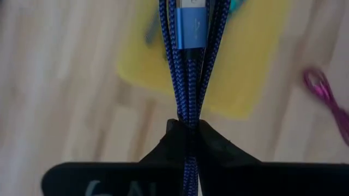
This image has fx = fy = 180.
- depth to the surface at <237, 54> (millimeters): 286
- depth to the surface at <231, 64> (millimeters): 286
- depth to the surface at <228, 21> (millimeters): 286
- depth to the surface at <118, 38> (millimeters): 298
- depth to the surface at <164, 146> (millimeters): 71
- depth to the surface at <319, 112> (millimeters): 282
